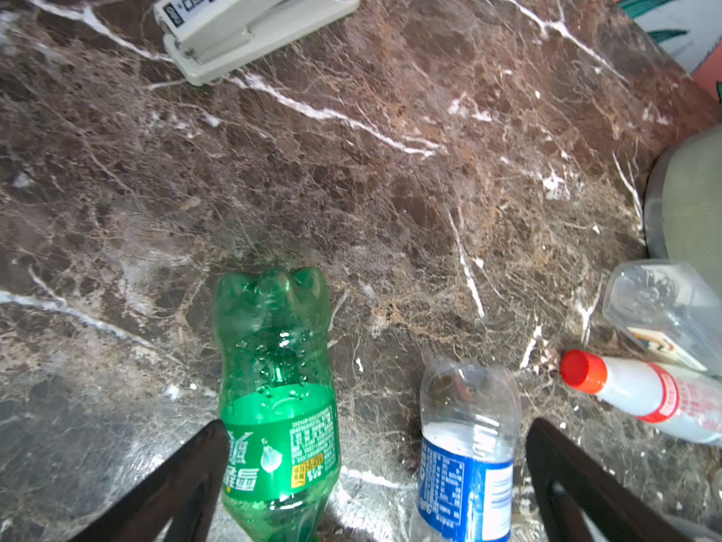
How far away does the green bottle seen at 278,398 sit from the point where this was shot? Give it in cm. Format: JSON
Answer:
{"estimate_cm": 14.9}
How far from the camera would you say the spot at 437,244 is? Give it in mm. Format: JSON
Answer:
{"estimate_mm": 243}
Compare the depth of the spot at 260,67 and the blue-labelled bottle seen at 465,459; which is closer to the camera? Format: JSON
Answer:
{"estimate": "blue-labelled bottle seen at 465,459"}
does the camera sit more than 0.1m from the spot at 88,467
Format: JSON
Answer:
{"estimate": true}
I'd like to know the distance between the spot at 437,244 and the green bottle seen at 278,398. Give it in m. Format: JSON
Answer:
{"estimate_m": 0.158}
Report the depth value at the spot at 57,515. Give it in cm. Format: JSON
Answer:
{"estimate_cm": 17.0}
